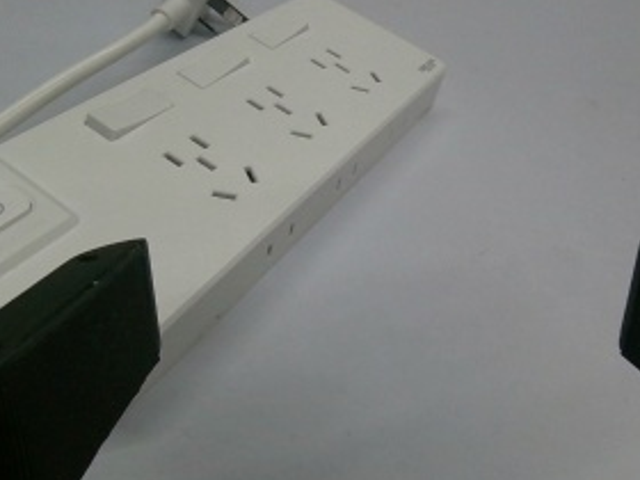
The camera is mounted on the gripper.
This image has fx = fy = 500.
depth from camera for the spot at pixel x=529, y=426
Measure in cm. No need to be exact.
16 cm.

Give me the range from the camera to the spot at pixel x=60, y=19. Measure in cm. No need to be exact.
25 cm.

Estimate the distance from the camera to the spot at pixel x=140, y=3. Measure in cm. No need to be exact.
28 cm.

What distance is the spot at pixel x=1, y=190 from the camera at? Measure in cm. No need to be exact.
15 cm.

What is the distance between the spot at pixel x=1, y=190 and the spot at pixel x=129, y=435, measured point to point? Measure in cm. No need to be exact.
8 cm.

